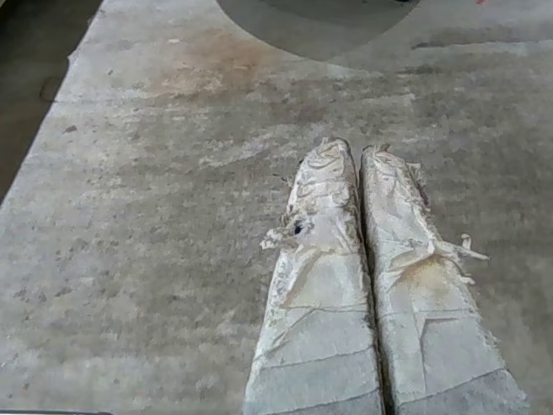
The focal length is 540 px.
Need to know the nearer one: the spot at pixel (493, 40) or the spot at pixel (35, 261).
The spot at pixel (35, 261)
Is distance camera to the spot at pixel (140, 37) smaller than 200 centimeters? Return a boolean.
True
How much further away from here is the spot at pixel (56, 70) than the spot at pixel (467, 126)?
About 26.7 centimeters
